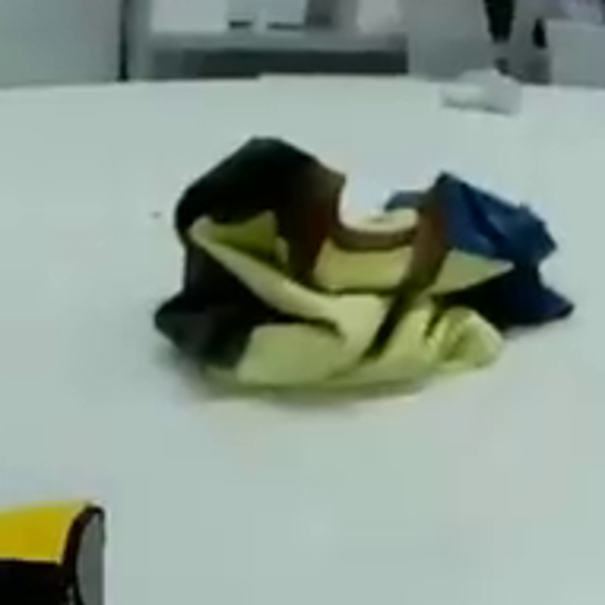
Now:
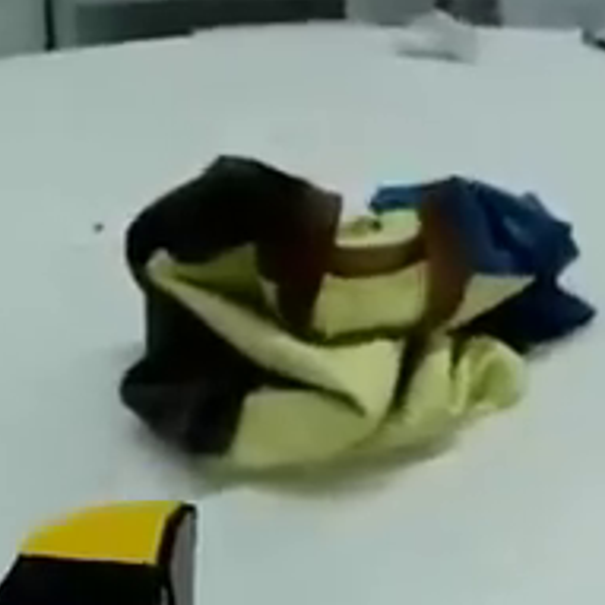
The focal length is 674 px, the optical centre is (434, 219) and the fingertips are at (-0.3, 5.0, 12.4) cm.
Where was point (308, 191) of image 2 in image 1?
[317, 167]
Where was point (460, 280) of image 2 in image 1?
[440, 253]
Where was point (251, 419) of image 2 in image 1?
[257, 347]
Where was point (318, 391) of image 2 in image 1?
[314, 325]
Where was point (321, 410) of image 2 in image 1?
[315, 344]
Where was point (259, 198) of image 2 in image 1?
[277, 168]
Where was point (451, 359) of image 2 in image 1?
[429, 319]
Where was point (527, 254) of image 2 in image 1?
[503, 242]
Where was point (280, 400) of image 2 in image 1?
[283, 333]
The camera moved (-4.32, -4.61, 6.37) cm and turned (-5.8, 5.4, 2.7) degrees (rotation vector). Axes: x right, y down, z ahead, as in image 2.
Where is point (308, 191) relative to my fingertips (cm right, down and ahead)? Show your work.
Same point in image 1: (317, 167)
Lens distortion: small
With the camera's turn undone = (317, 167) rotated by (5.8, -5.4, -2.7) degrees = (244, 103)
Disparity in y = 103 - 191 = -88 px
Pixels from centre = 103 - 219 = -116 px
Depth = (focal length · move down - pixels from centre · move ahead) / disparity = (674 · (-4.61) - (-116) · 6.37) / (-88) = (-3107.14 - (-738.92)) / (-88) = -2368.22 / (-88) = 26.9 cm
Right of the camera = (x - centre x) · depth / focal length = (308 - 434) · 26.9 / 674 = -5.0 cm
Down from the camera = (y - centre y) · depth / focal length = (191 - 219) · 26.9 / 674 = -1.1 cm
From the fingertips = (right, down, depth) - fingertips = (-5.0, -1.1, 26.9) - (-0.3, 5.0, 12.4) = (-4.7, -6.1, 14.5) cm
Is that point where the fingertips would close? no
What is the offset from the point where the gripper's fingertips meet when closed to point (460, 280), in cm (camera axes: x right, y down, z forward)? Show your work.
Same point in image 1: (440, 253)
Lens distortion: small
With the camera's turn undone = (440, 253) rotated by (5.8, -5.4, -2.7) degrees = (376, 186)
Disparity in y = 186 - 280 = -94 px
Pixels from centre = 186 - 219 = -33 px
Depth = (focal length · move down - pixels from centre · move ahead) / disparity = (674 · (-4.61) - (-33) · 6.37) / (-94) = (-3107.14 - (-210.21)) / (-94) = -2896.93 / (-94) = 30.8 cm
Right of the camera = (x - centre x) · depth / focal length = (460 - 434) · 30.8 / 674 = 1.2 cm
Down from the camera = (y - centre y) · depth / focal length = (280 - 219) · 30.8 / 674 = 2.8 cm
From the fingertips = (right, down, depth) - fingertips = (1.2, 2.8, 30.8) - (-0.3, 5.0, 12.4) = (1.5, -2.2, 18.4) cm
Is that point where the fingertips would close? no
